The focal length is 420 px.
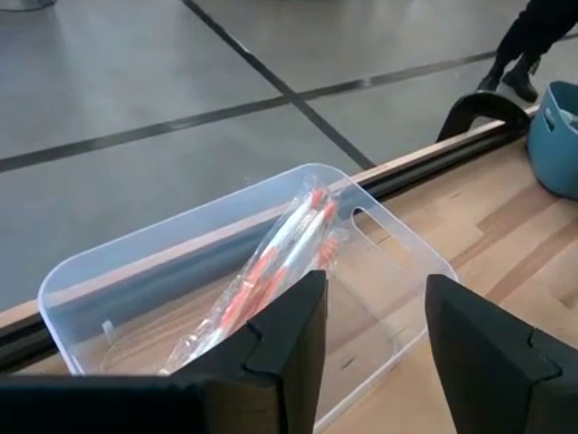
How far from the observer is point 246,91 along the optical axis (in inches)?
85.20

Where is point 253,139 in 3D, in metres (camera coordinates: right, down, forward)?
(-0.147, -0.339, 1.892)

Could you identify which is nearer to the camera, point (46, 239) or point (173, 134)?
point (46, 239)

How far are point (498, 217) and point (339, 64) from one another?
2308 millimetres

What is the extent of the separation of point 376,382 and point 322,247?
0.100 metres

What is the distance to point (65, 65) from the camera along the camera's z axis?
6.932 ft

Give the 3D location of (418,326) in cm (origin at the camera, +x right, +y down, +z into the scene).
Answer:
(10.0, 8.5, 31.3)

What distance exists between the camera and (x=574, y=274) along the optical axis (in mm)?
367

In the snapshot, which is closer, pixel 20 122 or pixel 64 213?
pixel 64 213

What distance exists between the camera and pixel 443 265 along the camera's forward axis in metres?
0.253

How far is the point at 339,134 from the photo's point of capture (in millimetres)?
2007

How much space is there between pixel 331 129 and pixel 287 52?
0.781 m

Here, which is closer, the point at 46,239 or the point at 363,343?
the point at 363,343

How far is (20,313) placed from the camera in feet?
0.916

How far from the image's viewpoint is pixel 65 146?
67.43 inches

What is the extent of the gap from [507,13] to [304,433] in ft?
15.230

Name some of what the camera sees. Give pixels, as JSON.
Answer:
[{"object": "clear rectangular plastic bin", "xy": [105, 281]}]

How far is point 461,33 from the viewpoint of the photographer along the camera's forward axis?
10.560 feet
